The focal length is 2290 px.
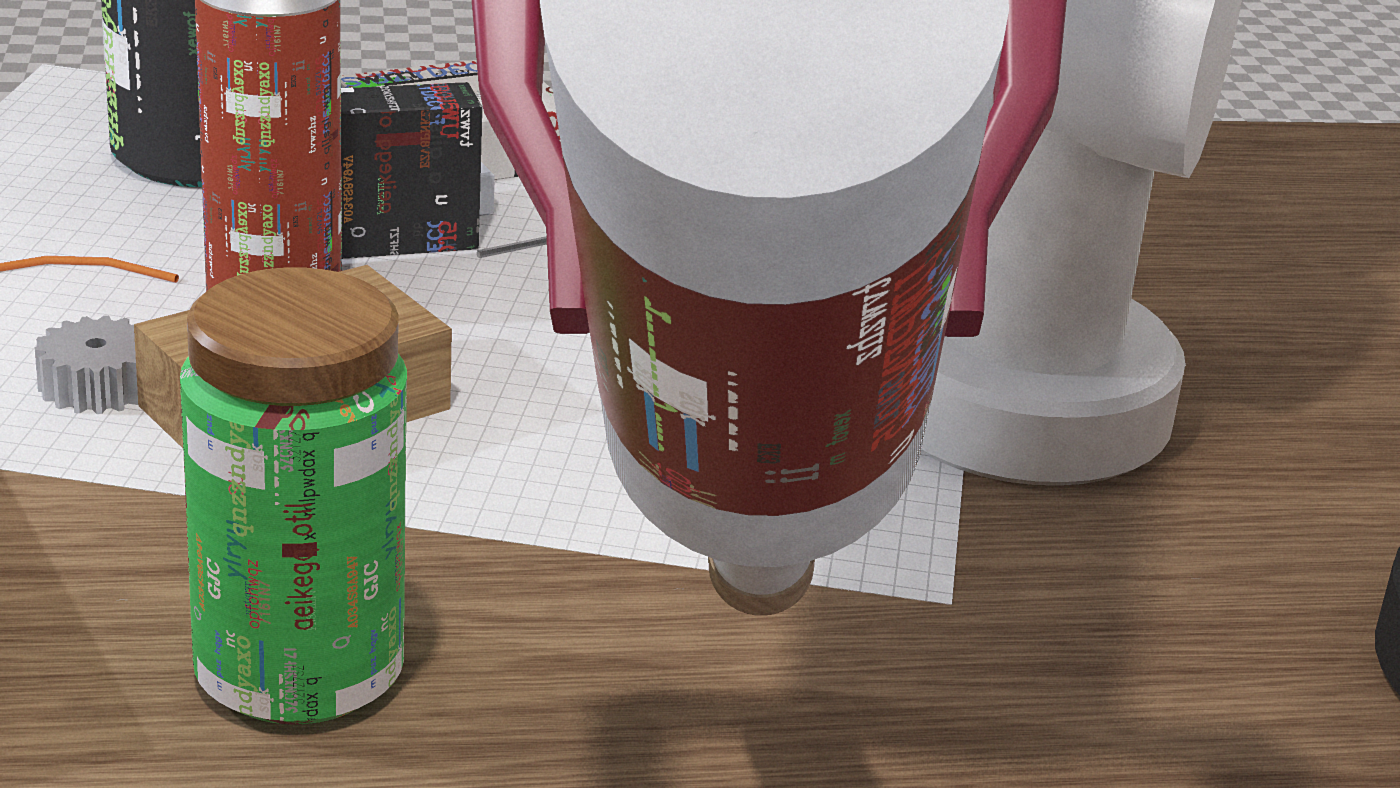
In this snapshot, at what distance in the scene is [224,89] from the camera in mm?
844

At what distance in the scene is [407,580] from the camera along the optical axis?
751 millimetres

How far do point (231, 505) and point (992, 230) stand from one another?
0.306 m

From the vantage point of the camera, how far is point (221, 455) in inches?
24.94

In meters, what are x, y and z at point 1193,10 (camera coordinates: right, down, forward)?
(0.161, -0.125, 0.749)

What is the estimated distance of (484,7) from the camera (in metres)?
0.534

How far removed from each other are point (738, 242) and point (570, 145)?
0.117ft

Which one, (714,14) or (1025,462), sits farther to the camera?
(1025,462)

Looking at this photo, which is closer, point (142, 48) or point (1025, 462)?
point (1025, 462)

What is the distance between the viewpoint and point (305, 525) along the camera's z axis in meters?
0.641

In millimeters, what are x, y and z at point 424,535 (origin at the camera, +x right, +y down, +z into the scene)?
(-93, 48, 775)

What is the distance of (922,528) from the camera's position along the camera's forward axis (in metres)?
0.801

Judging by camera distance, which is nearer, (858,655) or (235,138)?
(858,655)

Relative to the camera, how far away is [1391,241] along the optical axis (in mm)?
1042

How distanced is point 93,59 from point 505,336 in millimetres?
1980

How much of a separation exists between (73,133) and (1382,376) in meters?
0.582

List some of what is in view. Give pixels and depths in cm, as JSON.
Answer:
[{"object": "jar", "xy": [295, 493], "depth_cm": 63.5}, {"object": "box", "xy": [410, 169], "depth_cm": 93.8}]

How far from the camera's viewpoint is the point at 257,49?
83.3 centimetres
